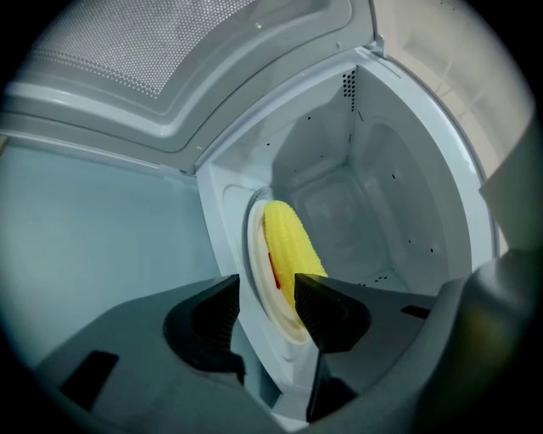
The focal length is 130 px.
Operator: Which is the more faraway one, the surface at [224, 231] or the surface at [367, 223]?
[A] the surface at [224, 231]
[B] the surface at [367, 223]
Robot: B
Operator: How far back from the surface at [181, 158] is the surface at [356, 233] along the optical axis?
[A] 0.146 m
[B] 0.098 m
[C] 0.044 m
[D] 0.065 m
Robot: A
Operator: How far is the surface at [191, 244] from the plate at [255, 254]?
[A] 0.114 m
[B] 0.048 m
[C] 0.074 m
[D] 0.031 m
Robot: C
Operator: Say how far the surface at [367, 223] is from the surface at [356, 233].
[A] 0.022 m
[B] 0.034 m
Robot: B
